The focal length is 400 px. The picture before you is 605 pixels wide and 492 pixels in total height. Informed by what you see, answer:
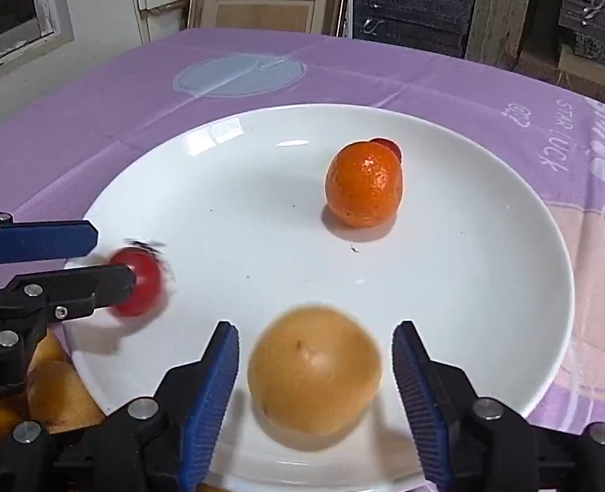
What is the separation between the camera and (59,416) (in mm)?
118

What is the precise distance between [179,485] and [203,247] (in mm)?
174

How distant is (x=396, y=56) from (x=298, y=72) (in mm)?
148

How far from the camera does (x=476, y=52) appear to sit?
1.072 meters

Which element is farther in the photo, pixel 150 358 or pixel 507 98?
pixel 507 98

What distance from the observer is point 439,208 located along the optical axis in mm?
240

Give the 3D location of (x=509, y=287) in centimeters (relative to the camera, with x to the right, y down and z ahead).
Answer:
(10.6, 2.2, 18.6)

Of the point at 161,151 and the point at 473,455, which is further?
the point at 161,151

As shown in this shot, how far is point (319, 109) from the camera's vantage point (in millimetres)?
286

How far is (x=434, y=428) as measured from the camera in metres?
0.076

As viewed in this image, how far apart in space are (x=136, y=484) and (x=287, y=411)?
0.248ft

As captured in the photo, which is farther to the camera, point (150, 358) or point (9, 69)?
point (9, 69)

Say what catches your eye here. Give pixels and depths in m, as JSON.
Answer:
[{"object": "pale fruit", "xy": [313, 378], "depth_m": 0.124}, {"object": "red tomato", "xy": [142, 285], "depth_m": 0.171}, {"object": "mandarin", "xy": [363, 184], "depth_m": 0.205}]

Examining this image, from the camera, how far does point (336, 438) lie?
0.467 ft

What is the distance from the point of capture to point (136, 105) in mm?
403

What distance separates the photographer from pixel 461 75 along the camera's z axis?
1.446 ft

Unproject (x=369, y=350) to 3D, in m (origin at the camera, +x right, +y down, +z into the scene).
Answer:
(0.024, 0.037, 0.138)

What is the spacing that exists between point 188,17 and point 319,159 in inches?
57.66
